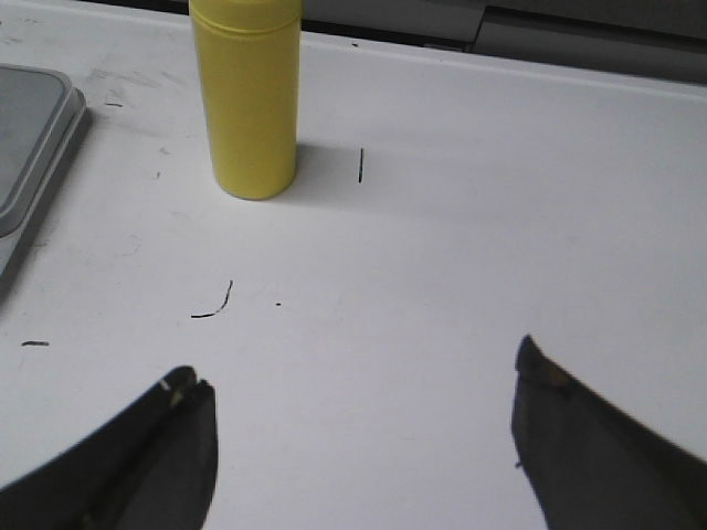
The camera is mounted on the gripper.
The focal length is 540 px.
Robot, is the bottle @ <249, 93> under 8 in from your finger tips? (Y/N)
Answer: N
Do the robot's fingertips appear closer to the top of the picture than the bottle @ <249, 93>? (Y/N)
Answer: N
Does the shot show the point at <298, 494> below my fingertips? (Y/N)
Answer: Y
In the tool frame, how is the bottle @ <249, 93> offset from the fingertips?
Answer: left by 2.6 in, then up by 1.8 in, then forward by 9.5 in
